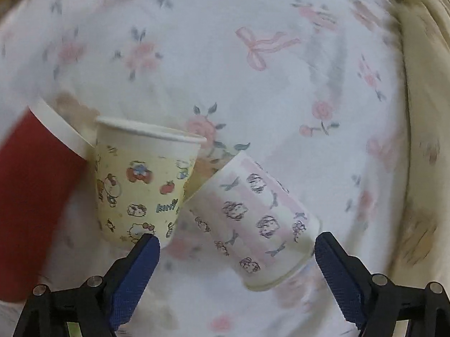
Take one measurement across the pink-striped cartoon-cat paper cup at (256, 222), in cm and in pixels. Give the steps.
Real size ≈ 5.4 cm
Edges: (221, 254), (289, 193)
Apparent size = √((289 - 221)² + (254 - 193)²) = 91 px
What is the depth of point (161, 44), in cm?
15.1
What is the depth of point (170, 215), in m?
0.118
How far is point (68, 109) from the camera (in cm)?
13.3
